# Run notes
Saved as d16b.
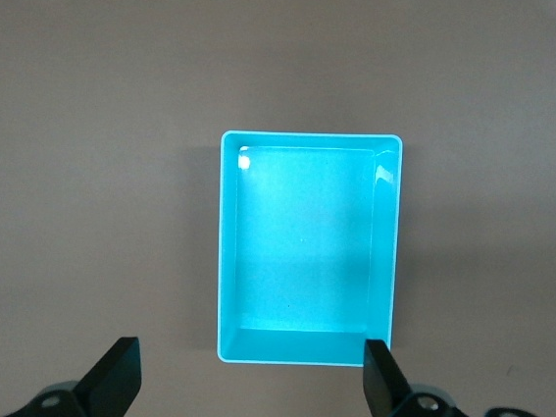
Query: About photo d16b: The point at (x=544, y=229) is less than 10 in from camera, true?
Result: no
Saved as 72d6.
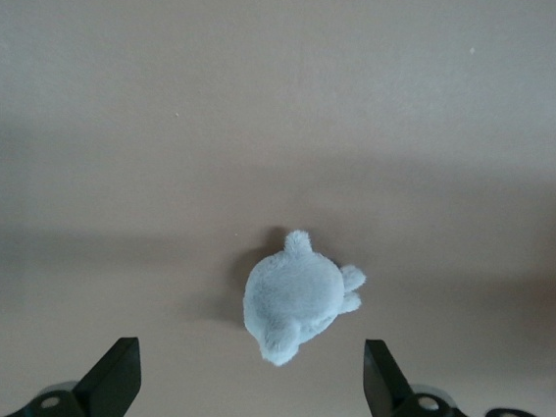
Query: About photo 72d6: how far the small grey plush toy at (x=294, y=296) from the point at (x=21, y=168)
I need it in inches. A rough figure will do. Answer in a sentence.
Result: The distance from the small grey plush toy at (x=294, y=296) to the point at (x=21, y=168) is 9 in.
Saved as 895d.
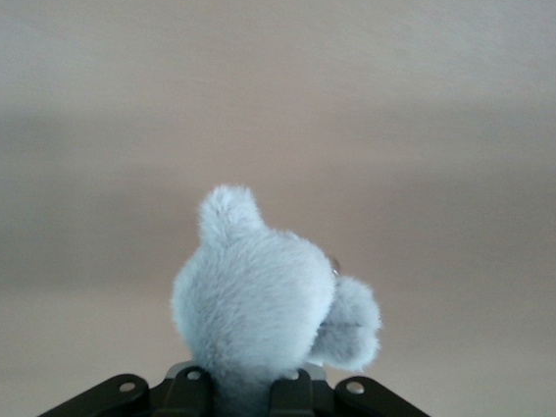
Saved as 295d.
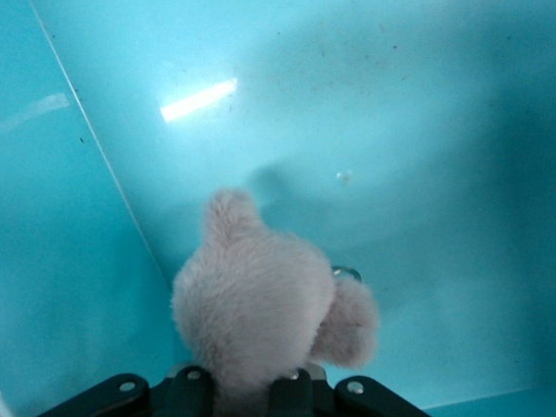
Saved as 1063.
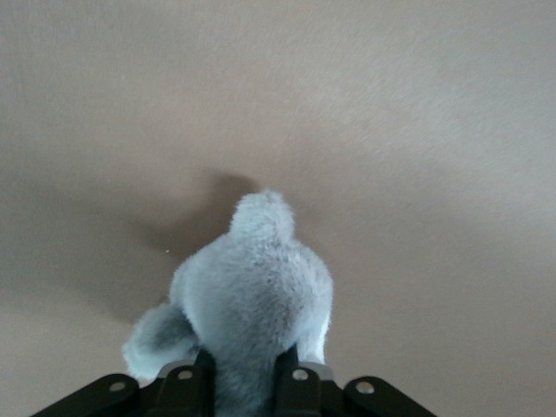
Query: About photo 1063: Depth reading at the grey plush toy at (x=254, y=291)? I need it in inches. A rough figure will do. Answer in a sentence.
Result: In camera coordinates, the grey plush toy at (x=254, y=291) has a depth of 5 in.
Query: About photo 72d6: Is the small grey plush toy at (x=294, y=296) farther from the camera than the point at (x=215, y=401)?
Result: no
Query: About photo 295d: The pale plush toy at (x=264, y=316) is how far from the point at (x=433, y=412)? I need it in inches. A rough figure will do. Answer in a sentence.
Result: Measured in 3D, the distance from the point at (x=433, y=412) to the pale plush toy at (x=264, y=316) is 6 in.
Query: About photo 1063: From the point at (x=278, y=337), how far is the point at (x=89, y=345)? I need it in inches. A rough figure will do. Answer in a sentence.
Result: The distance of the point at (x=278, y=337) from the point at (x=89, y=345) is about 5 in.
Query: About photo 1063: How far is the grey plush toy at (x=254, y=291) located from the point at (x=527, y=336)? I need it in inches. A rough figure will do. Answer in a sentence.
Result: From the grey plush toy at (x=254, y=291) to the point at (x=527, y=336) it is 8 in.
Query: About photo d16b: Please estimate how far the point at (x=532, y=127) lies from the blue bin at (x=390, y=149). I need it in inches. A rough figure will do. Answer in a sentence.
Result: A straight line from the point at (x=532, y=127) to the blue bin at (x=390, y=149) would be 10 in long.
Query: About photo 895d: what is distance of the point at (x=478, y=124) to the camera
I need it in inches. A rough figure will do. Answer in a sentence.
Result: The camera sees the point at (x=478, y=124) at a depth of 12 in.
